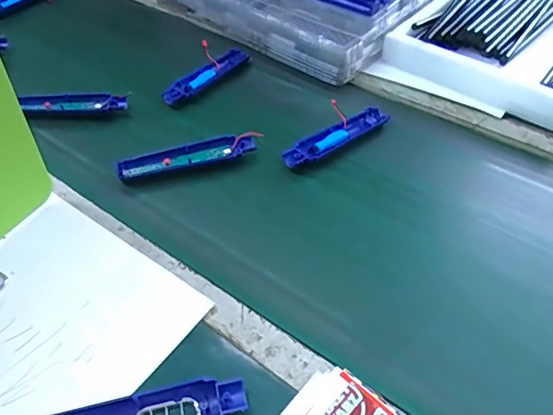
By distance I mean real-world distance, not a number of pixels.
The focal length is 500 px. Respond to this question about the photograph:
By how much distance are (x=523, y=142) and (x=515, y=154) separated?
20 mm

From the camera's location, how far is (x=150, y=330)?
0.450 metres

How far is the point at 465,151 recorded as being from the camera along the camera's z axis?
0.667 metres

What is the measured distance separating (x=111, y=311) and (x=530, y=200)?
49.7 centimetres

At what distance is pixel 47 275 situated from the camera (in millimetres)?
491

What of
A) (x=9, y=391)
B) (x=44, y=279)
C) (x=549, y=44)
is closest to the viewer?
(x=9, y=391)

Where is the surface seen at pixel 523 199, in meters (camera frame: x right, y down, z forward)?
(0.296, -0.010, 0.612)

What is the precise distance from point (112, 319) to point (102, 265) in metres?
0.068

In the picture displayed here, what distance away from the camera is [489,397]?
19.69 inches

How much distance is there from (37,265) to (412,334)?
1.301 ft

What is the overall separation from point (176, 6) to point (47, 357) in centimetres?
69.4

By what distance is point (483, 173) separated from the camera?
64.3 cm

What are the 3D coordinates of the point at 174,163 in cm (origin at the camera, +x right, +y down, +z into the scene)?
(-12.7, -5.5, 60.9)

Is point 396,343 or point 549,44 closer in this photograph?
point 396,343

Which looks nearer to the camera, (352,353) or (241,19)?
(352,353)

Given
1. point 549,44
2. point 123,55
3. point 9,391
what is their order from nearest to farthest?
point 9,391 < point 549,44 < point 123,55

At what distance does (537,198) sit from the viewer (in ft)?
2.016

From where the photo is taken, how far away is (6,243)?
0.515m

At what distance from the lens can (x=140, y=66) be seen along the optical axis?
1.221 m

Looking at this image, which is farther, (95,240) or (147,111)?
(147,111)

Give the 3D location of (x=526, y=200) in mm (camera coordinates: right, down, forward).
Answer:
(301, -9, 613)

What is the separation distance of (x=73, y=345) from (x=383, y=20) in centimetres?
62.2

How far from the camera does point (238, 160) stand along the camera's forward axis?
0.621 meters
